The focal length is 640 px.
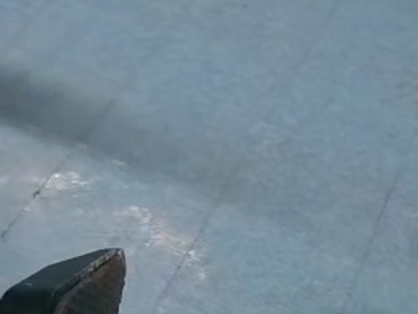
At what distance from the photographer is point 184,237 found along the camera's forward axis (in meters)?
0.179

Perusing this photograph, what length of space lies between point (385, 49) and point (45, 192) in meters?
0.133

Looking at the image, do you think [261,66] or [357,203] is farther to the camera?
[261,66]

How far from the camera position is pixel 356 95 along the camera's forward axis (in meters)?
0.221

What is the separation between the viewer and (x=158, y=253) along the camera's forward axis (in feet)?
0.576

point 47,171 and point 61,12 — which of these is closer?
point 47,171

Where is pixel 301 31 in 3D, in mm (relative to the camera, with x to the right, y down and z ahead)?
(36, -47, 245)

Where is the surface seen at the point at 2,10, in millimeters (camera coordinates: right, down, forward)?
(-78, -55, 253)

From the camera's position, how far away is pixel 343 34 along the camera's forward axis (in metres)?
0.244

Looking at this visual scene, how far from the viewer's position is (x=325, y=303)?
0.542 feet

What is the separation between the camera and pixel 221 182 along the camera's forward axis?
19.3cm

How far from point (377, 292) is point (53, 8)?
16.4cm

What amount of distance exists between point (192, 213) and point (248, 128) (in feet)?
0.129

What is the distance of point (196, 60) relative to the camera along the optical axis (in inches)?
9.17

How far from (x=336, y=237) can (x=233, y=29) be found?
10.0cm

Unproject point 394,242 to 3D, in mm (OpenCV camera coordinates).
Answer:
(53, 24, 178)

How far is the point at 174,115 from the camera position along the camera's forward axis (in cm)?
21.4

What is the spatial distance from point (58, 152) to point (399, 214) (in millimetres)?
105

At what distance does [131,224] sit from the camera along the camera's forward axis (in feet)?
0.599

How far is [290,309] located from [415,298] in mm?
34
